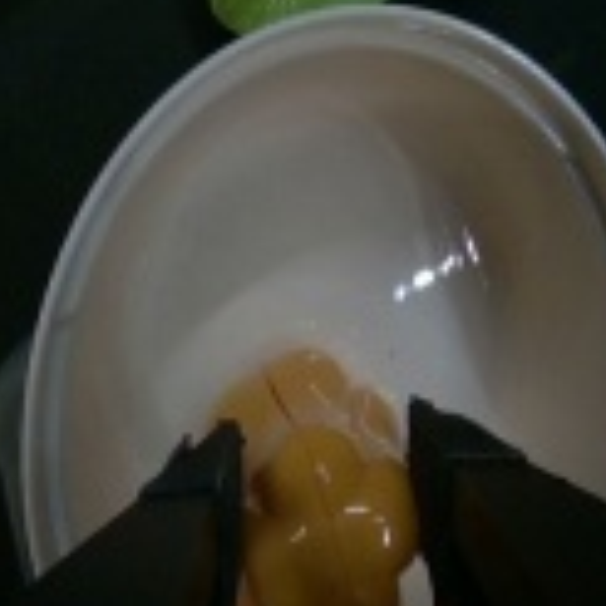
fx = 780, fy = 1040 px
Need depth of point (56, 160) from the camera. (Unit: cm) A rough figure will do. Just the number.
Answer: 16
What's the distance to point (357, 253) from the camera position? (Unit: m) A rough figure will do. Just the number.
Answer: 0.16
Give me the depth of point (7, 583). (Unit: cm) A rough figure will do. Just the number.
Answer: 17
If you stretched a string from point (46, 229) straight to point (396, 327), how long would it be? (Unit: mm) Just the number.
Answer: 75
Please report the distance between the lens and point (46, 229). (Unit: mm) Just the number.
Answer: 162
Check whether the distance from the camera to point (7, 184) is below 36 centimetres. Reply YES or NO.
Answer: YES.
